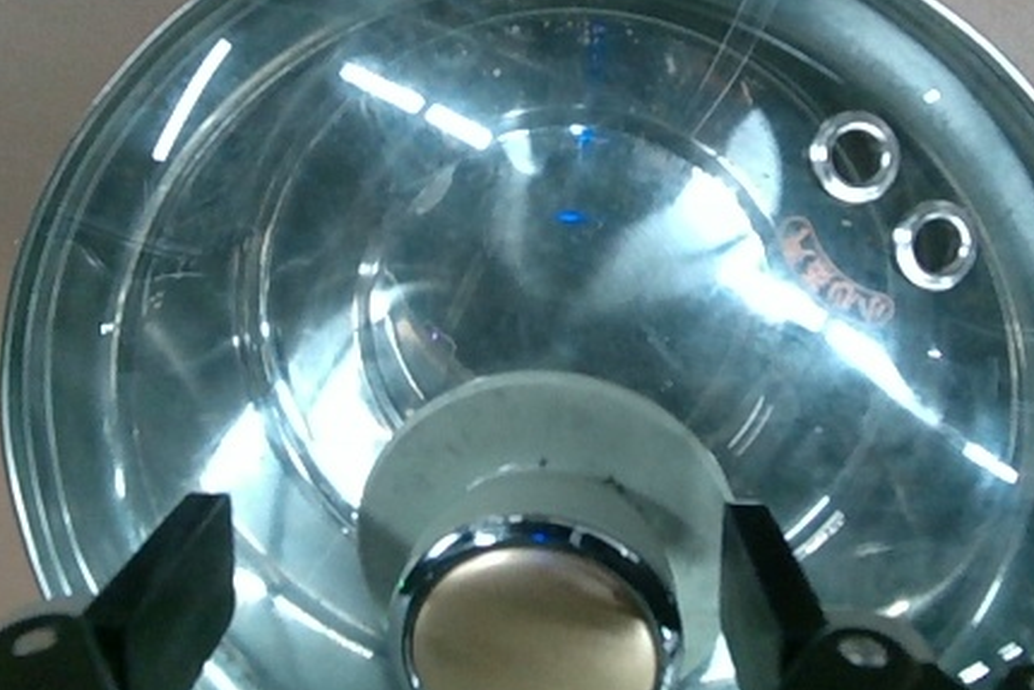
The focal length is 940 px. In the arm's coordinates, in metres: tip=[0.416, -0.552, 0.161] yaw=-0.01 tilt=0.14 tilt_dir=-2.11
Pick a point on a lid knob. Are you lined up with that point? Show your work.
Lid knob: pixel (535, 631)
Going straight down, the gripper lands at: (478, 559)
Offset right in the image ≈ 0.013 m
Offset up in the image ≈ 0.007 m, after correcting for the viewing angle (in raw pixels, the point is below the landing spot)
Image right, in the arm's axes = (cos(yaw), sin(yaw)) = (cos(-0.01), sin(-0.01)) = (1.000, -0.010)
Image up, in the arm's axes = (-sin(yaw), cos(yaw)) = (0.010, 1.000)
Move = offset right × image right + offset up × image up = 0.013 × (1.000, -0.010) + 0.007 × (0.010, 1.000) = (0.013, 0.007) m
Target = tip + move = (0.416, -0.552) + (0.013, 0.007) = (0.429, -0.545) m
Distance to move = √(0.013² + 0.007²) = 0.015 m
Lined up (within 0.02 m)? 0.015 < 0.02, so yes
